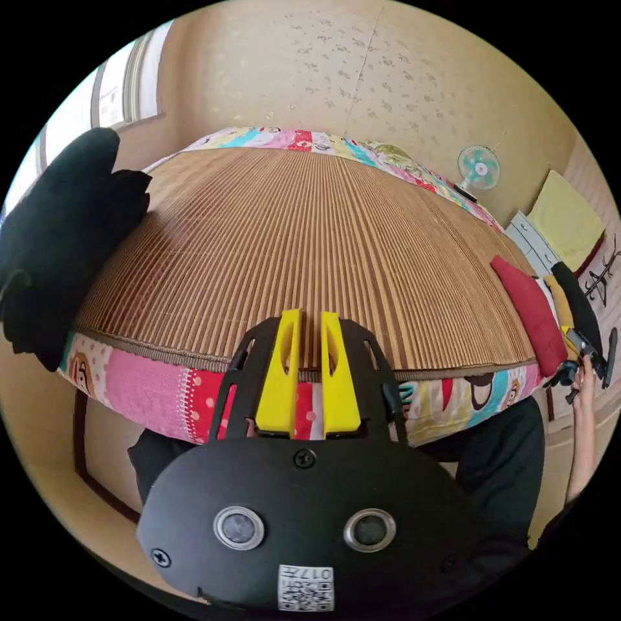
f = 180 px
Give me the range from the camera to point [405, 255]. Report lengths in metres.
Maybe 0.342 metres.
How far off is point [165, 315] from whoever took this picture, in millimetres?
It's roughly 200 millimetres from the lens.
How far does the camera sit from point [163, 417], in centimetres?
Looks like 15.3 centimetres.
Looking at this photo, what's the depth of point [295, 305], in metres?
It's roughly 0.237 metres from the lens.
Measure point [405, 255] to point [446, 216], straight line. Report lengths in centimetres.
Somewhere around 56.2 centimetres.
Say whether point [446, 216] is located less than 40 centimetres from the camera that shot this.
no
